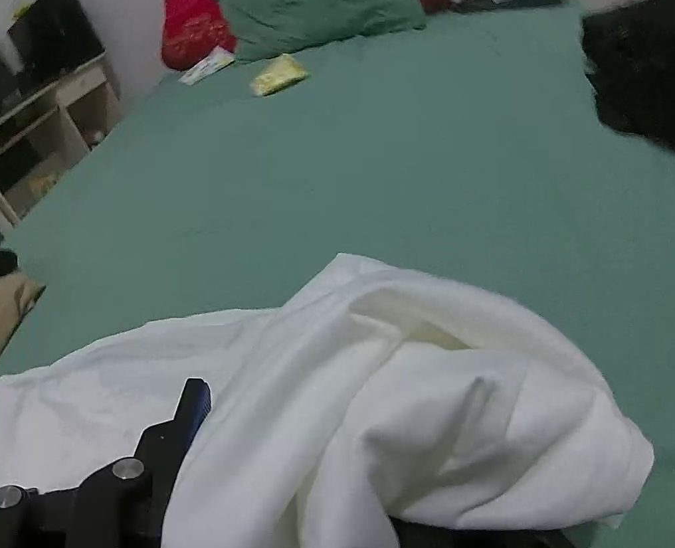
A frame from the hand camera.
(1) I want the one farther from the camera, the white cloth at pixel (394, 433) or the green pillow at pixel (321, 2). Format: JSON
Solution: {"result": "green pillow"}
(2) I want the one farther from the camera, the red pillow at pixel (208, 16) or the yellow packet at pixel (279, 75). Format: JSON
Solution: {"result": "red pillow"}
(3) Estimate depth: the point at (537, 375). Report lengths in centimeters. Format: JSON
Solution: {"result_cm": 7.2}
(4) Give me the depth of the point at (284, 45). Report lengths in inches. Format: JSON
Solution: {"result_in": 41.0}
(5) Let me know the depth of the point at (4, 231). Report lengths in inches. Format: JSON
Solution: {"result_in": 50.2}
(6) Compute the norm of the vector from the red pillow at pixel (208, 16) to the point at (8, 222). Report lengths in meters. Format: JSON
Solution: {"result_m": 1.161}
